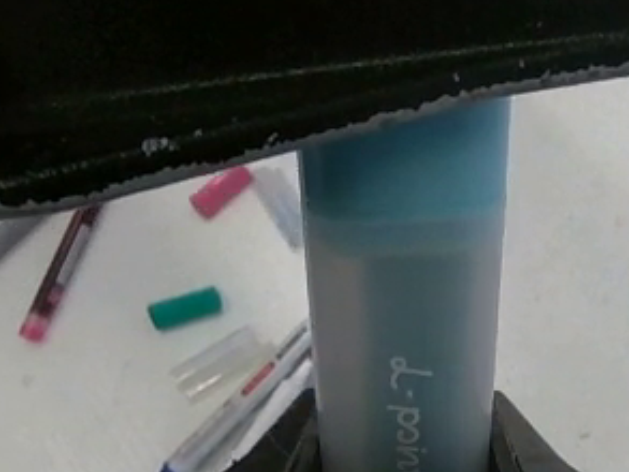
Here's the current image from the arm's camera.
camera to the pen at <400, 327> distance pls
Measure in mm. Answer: Approximately 101 millimeters.
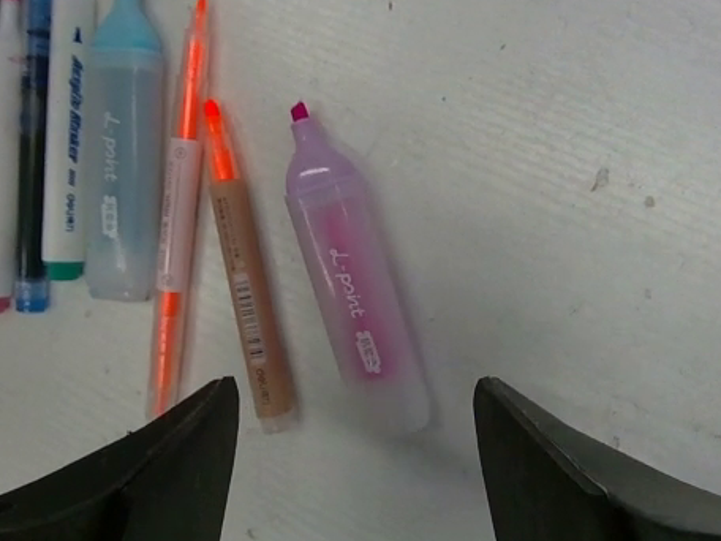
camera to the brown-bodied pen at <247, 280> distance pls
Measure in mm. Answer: Approximately 194 millimeters.
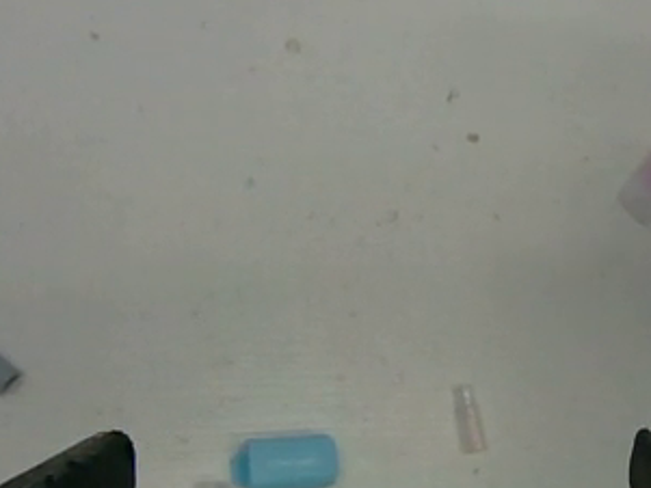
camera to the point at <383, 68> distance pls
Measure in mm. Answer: Approximately 467 millimeters.
